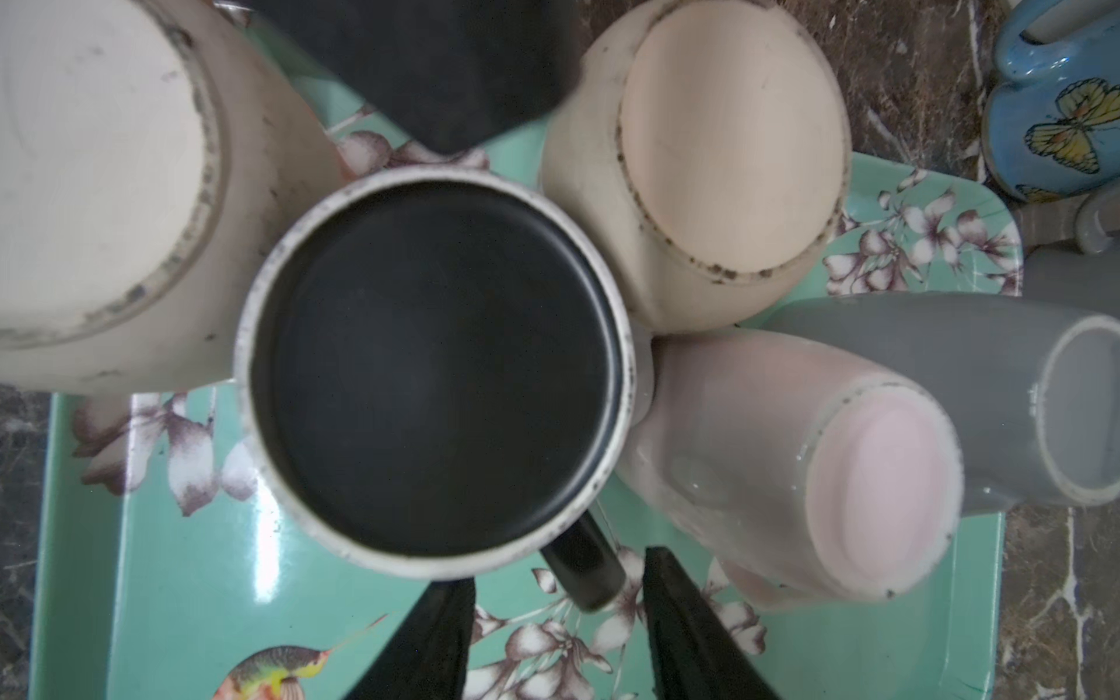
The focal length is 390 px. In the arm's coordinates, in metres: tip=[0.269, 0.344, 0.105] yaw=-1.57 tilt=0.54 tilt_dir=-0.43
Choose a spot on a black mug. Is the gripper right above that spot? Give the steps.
Black mug: pixel (433, 353)
Spot straight below the gripper: (555, 559)
Gap right in the picture ≈ -0.030 m
Gap up in the picture ≈ 0.049 m
Picture right, in the arm's axes = (cos(yaw), sin(yaw)) = (cos(-1.57), sin(-1.57)) = (0.001, -1.000)
Picture up, in the arm's axes = (-sin(yaw), cos(yaw)) = (1.000, 0.001)
Move = gap right × picture right + gap up × picture up = -0.030 × (0.001, -1.000) + 0.049 × (1.000, 0.001) = (0.049, 0.030) m
Goal = tip + move = (0.269, 0.344) + (0.049, 0.030) = (0.318, 0.374) m
Distance to move = √(0.049² + 0.030²) = 0.057 m
Lined up (within 0.02 m)? 0.057 ≥ 0.02, so no
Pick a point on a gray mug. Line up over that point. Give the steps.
Gray mug: pixel (1017, 363)
Spot straight below the gripper: (555, 559)
Gap right in the picture ≈ 0.135 m
Gap up in the picture ≈ 0.048 m
Picture right, in the arm's axes = (cos(yaw), sin(yaw)) = (cos(-1.57), sin(-1.57)) = (0.001, -1.000)
Picture up, in the arm's axes = (-sin(yaw), cos(yaw)) = (1.000, 0.001)
Move = gap right × picture right + gap up × picture up = 0.135 × (0.001, -1.000) + 0.048 × (1.000, 0.001) = (0.048, -0.135) m
Goal = tip + move = (0.269, 0.344) + (0.048, -0.135) = (0.317, 0.209) m
Distance to move = √(0.048² + (-0.135)²) = 0.143 m
Already lined up (within 0.02 m)? 0.143 ≥ 0.02, so no
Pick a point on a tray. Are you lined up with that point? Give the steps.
Tray: pixel (172, 591)
Spot straight below the gripper: (555, 559)
Gap right in the picture ≈ -0.132 m
Gap up in the picture ≈ -0.038 m
Picture right, in the arm's axes = (cos(yaw), sin(yaw)) = (cos(-1.57), sin(-1.57)) = (0.001, -1.000)
Picture up, in the arm's axes = (-sin(yaw), cos(yaw)) = (1.000, 0.001)
Move = gap right × picture right + gap up × picture up = -0.132 × (0.001, -1.000) + (-0.038) × (1.000, 0.001) = (-0.038, 0.132) m
Goal = tip + move = (0.269, 0.344) + (-0.038, 0.132) = (0.231, 0.476) m
Distance to move = √((-0.038)² + 0.132²) = 0.137 m
Lined up (within 0.02 m)? 0.137 ≥ 0.02, so no
